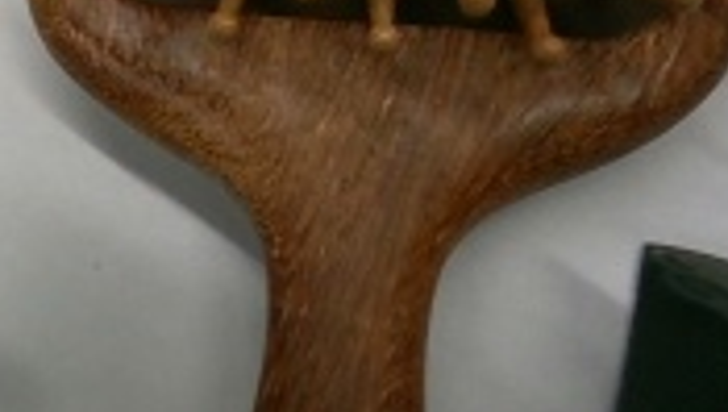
Could you check if pixel (x=156, y=76) is closer to the camera than 5 centimeters? nope
Based on this photo, what's the distance between the hairbrush at (x=359, y=255) and pixel (x=700, y=409)? In centimeters, please. No need to be exact. 3 centimeters
How far is pixel (x=156, y=76) from pixel (x=97, y=280)? In centimeters, please. No need to be exact. 3 centimeters
